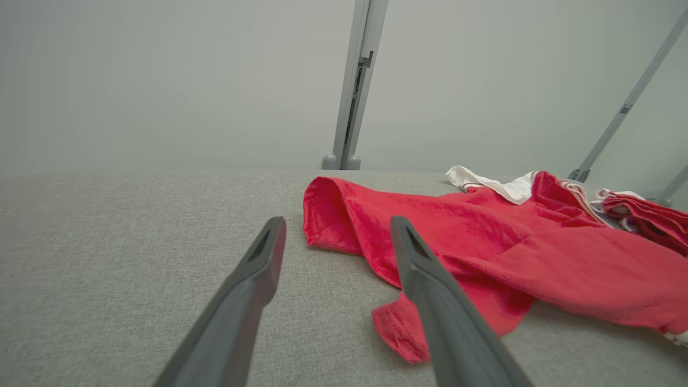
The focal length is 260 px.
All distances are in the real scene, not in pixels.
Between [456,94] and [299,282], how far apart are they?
0.688 meters

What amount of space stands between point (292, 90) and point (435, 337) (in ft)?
2.005

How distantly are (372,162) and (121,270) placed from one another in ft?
2.127

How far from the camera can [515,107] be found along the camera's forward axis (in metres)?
0.773

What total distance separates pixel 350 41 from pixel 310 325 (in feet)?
1.879

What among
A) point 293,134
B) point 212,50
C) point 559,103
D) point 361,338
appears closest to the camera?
point 361,338

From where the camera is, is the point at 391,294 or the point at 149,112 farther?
the point at 149,112

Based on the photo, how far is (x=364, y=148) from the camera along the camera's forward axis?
0.741m

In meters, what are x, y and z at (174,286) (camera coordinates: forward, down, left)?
(0.189, 0.072, 0.121)

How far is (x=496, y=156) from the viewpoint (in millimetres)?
872

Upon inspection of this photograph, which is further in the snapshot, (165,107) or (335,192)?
(165,107)

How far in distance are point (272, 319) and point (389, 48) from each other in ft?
2.000

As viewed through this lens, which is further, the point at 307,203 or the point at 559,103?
the point at 559,103

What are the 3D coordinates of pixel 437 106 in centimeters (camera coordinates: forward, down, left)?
(71.7, -21.9, -25.8)

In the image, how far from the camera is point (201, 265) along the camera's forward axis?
0.207 meters

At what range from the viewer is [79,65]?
0.479 m

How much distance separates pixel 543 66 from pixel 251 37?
2.506 feet

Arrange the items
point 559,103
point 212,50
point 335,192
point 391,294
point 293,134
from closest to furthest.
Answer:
point 391,294, point 335,192, point 212,50, point 293,134, point 559,103

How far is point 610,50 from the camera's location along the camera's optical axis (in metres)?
0.728

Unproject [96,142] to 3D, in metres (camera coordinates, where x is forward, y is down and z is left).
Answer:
(0.565, -0.100, 0.545)

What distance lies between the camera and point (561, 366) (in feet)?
0.593

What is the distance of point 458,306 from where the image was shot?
0.212 ft

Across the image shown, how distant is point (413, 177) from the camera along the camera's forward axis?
40.7cm
